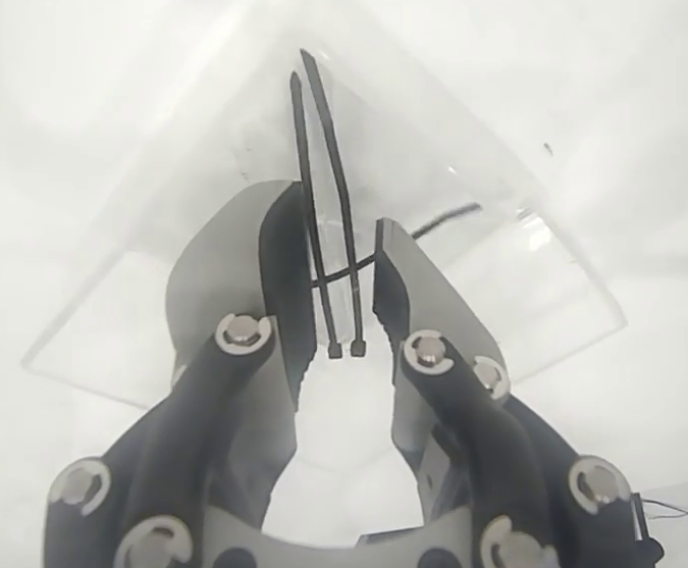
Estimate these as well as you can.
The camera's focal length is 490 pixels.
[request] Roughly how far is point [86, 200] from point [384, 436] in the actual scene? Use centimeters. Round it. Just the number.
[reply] 16
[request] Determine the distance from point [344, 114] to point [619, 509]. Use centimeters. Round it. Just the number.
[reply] 9
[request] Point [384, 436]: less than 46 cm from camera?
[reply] Yes
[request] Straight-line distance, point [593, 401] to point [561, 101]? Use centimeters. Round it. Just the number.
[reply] 16
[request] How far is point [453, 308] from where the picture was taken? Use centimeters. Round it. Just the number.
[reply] 10
